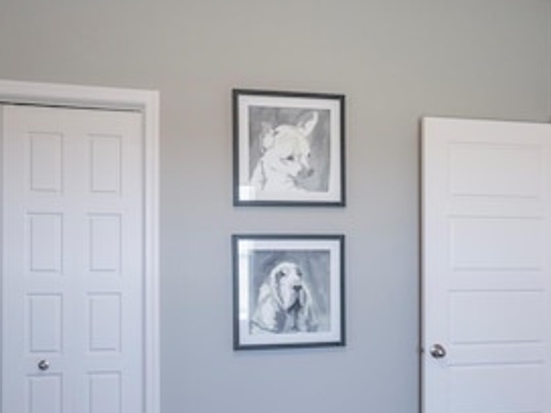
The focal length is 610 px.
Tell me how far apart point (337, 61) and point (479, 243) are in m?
1.15

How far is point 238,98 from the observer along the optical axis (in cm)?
297

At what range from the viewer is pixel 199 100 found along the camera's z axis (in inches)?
117

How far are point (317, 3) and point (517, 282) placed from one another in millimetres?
1721

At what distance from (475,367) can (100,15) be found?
8.04ft

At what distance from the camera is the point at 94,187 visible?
2923 millimetres

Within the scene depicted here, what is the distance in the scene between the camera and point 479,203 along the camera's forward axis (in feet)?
9.84

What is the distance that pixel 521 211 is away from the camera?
303 cm

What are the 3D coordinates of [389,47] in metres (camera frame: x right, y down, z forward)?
(0.59, -0.80, 3.16)

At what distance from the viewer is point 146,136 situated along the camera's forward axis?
2.91 metres

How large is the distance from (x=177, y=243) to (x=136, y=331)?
1.50 feet

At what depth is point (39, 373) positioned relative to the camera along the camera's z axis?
2802mm

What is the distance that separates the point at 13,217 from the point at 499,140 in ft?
7.74

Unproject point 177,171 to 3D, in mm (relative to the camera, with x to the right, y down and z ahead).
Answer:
(-452, -157, 2914)

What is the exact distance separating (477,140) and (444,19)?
0.68m

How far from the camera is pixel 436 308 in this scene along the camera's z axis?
2907 millimetres

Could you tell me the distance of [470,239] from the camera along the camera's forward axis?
2973mm

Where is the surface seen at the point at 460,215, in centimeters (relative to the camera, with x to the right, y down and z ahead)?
(92, 5, 297)
